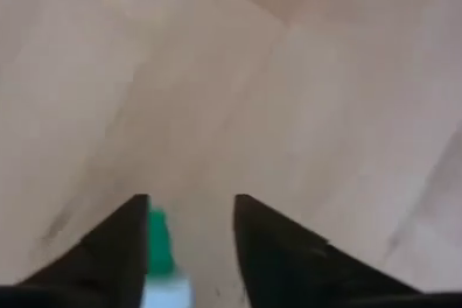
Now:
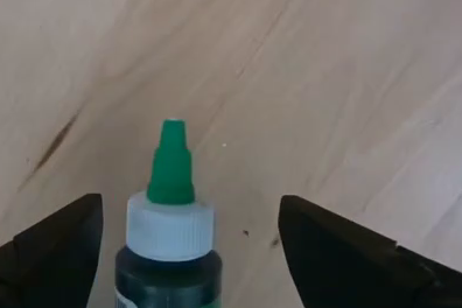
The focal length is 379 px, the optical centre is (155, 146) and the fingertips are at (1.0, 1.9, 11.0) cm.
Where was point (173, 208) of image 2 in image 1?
[161, 282]
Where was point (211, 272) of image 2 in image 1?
out of view
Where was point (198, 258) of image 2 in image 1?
out of view
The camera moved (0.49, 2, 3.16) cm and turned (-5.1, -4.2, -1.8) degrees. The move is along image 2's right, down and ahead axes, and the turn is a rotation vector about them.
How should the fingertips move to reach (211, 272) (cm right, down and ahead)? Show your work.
Match in image 1: out of view, so can't triangulate
Depth ≈ 10.3 cm
Right of the camera = (x - centre x) * depth / focal length = (211 - 155) * 10.3 / 379 = 1.5 cm
Down from the camera = (y - centre y) * depth / focal length = (272 - 146) * 10.3 / 379 = 3.4 cm
From the fingertips = (right, down, depth) - fingertips = (1.5, 3.4, 10.3) - (1.0, 1.9, 11.0) = (0.5, 1.5, -0.7) cm
Between the fingers? maybe
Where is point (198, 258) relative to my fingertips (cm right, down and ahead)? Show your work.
Match in image 1: out of view, so can't triangulate
Depth ≈ 10.5 cm
Right of the camera = (x - centre x) * depth / focal length = (198 - 155) * 10.5 / 379 = 1.2 cm
Down from the camera = (y - centre y) * depth / focal length = (258 - 146) * 10.5 / 379 = 3.1 cm
From the fingertips = (right, down, depth) - fingertips = (1.2, 3.1, 10.5) - (1.0, 1.9, 11.0) = (0.2, 1.2, -0.5) cm
Between the fingers? yes
